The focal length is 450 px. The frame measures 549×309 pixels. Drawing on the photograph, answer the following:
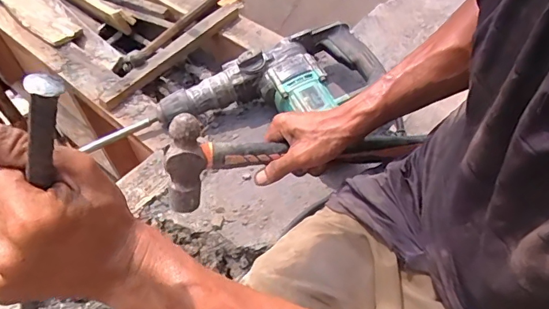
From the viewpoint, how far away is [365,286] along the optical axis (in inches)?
17.60

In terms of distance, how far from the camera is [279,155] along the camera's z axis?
53.2 cm

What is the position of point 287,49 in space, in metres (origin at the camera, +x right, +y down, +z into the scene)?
(0.022, -0.177, 0.751)

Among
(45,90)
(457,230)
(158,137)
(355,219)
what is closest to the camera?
(45,90)

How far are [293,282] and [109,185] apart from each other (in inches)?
9.39

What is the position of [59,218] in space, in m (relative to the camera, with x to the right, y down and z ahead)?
(-0.115, 0.034, 0.238)

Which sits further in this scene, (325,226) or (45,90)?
(325,226)

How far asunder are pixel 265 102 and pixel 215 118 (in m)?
0.092

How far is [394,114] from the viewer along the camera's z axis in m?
0.510

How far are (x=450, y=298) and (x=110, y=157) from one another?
0.767 m

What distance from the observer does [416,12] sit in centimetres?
90.8

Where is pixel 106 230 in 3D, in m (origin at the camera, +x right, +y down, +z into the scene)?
(-0.101, 0.046, 0.268)

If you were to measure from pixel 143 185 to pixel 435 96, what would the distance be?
429mm

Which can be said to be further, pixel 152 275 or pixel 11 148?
pixel 152 275

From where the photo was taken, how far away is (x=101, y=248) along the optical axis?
0.875 feet

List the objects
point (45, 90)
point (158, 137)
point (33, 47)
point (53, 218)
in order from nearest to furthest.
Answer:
1. point (45, 90)
2. point (53, 218)
3. point (158, 137)
4. point (33, 47)

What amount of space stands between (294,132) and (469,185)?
0.750ft

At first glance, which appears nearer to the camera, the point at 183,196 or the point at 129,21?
the point at 183,196

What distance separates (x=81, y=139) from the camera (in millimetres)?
1218

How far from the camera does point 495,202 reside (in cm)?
28.0

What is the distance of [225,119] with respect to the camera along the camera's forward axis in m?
0.772

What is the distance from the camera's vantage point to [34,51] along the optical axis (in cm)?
88.7

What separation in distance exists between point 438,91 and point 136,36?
2.177ft
